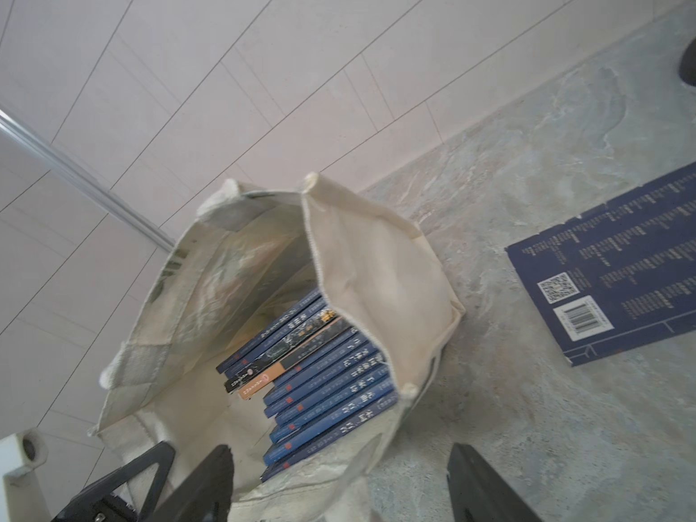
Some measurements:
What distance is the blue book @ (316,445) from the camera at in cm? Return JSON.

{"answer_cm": 26.2}

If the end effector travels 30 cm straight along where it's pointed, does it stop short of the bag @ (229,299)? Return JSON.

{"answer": false}

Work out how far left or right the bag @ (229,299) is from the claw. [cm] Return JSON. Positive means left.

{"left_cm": 10.3}

